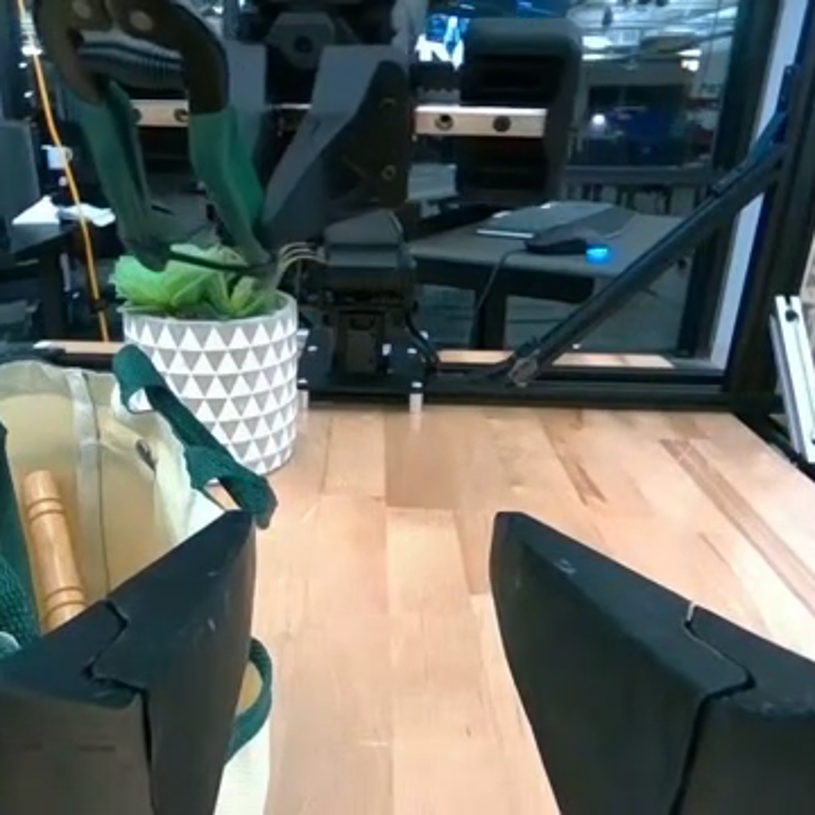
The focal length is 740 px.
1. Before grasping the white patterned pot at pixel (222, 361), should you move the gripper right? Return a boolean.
false
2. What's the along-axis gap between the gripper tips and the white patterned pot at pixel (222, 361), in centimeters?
40.5cm
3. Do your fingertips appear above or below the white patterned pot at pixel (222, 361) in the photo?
below
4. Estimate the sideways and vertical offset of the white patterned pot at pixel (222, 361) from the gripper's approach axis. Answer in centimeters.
6.9cm left / 8.6cm down
